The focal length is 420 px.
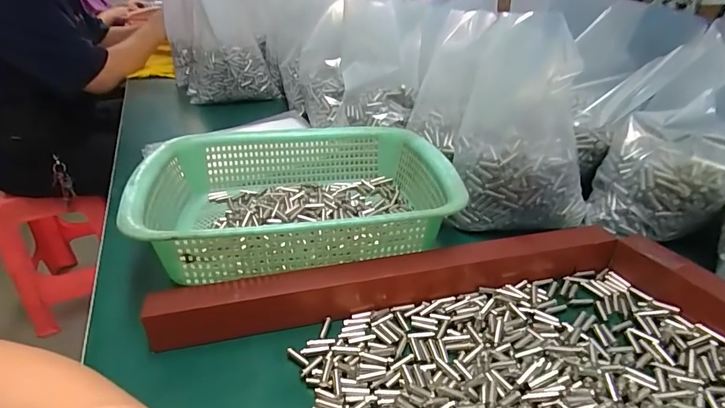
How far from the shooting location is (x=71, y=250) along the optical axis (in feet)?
5.178

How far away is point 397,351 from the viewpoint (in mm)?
307

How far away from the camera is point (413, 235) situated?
36.6 centimetres

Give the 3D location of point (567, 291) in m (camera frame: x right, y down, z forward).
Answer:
(0.180, 0.076, 0.363)

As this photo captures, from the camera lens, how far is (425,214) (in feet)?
1.123

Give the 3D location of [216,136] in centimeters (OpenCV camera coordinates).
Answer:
(-17.3, -8.0, 49.2)

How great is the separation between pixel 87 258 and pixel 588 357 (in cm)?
182.7

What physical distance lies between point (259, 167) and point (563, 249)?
347 millimetres

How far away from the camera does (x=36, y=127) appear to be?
3.271ft

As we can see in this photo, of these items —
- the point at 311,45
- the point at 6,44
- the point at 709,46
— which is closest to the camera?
the point at 709,46

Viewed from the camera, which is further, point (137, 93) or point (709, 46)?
point (137, 93)

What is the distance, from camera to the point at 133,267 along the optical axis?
0.374 metres

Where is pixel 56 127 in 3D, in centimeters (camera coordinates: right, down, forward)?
(-74.4, -18.5, 101.0)

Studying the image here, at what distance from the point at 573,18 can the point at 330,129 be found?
12.82 inches

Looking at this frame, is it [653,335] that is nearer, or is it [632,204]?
[653,335]

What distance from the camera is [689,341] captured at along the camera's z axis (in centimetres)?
31.1

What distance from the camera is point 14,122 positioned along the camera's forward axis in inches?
38.40

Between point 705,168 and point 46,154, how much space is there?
128.1cm

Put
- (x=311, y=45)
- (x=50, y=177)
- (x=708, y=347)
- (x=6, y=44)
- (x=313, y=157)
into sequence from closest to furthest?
(x=708, y=347) → (x=313, y=157) → (x=311, y=45) → (x=6, y=44) → (x=50, y=177)

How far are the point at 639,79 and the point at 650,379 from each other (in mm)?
292

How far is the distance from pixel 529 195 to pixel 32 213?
1.312m

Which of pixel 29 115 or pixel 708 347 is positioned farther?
pixel 29 115

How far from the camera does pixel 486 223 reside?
0.436 metres
